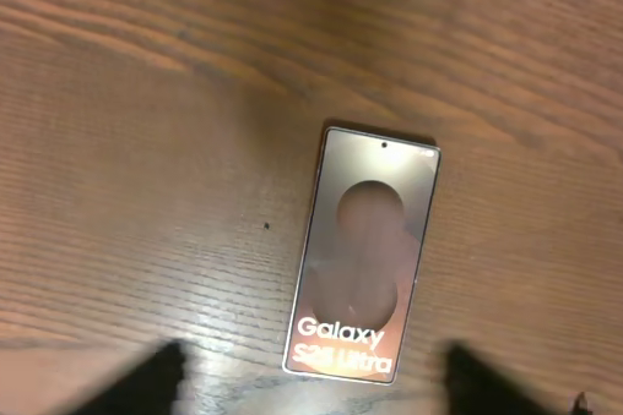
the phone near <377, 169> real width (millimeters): 76
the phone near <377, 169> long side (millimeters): 163
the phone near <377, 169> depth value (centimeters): 25.4
